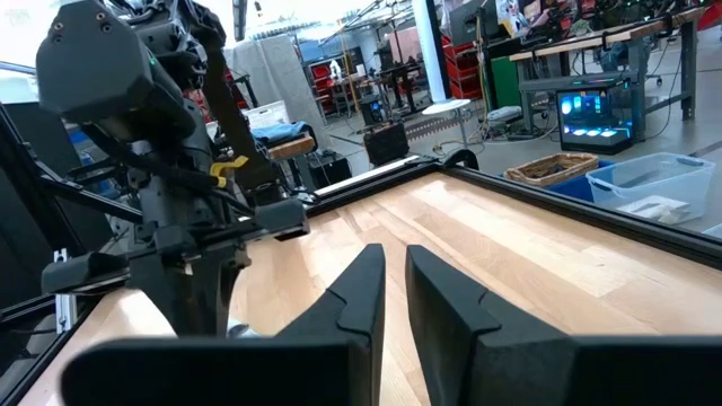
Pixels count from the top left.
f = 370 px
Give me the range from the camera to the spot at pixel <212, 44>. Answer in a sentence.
I'd say 512 mm.
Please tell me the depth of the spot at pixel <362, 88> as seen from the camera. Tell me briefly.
Close to 4682 mm.
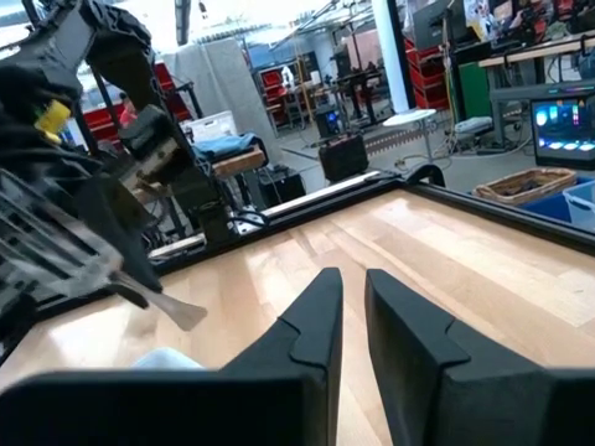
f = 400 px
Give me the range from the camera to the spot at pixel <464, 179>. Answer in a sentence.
I'd say 3009 mm.
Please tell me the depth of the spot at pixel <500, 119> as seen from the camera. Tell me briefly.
Close to 3468 mm.
